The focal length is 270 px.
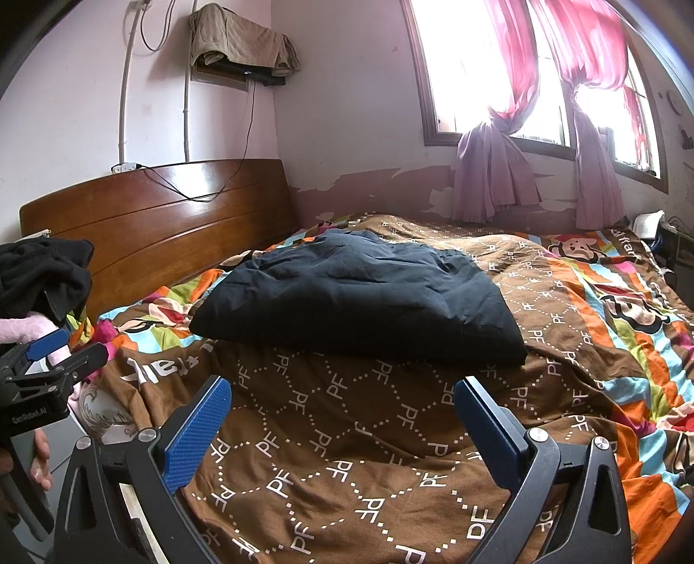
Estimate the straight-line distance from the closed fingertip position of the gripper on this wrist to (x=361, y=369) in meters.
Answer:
0.264

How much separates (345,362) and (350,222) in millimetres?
952

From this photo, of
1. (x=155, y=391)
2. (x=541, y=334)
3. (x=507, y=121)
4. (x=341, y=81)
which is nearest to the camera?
(x=155, y=391)

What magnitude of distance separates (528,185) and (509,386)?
1265mm

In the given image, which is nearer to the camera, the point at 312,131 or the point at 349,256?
the point at 349,256

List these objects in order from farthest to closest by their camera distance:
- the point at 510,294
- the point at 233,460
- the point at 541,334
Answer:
the point at 510,294 > the point at 541,334 > the point at 233,460

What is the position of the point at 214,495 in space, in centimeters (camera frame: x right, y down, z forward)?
(-14.6, 21.9, 21.7)

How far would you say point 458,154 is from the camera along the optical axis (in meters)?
1.141

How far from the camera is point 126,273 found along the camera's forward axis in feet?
2.250

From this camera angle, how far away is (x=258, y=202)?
131.8 cm

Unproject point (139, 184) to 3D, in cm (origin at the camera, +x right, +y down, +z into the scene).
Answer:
(-74.6, -43.2, 69.3)

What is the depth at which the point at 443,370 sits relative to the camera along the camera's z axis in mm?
373

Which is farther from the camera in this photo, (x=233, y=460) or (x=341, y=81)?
(x=341, y=81)

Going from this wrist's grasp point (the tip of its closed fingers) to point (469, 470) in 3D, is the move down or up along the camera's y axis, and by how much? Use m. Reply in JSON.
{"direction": "down", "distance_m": 0.130}

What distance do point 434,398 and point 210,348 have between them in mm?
409

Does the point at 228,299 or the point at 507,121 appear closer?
the point at 228,299

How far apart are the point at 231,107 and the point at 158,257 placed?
3.149 ft

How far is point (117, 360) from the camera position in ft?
1.127

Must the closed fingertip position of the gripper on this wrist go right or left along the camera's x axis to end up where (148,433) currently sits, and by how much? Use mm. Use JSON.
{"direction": "left", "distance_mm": 67}

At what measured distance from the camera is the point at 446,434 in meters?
0.294

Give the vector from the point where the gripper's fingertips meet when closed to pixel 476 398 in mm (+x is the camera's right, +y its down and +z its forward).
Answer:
(52, 2, -38)

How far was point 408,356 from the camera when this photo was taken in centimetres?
36.4

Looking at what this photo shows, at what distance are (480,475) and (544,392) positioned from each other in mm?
184

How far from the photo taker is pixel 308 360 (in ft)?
1.341

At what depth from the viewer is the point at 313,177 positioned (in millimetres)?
1541

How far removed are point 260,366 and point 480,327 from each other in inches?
13.51

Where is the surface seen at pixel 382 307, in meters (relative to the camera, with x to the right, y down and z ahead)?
(0.053, 0.007, 0.355)
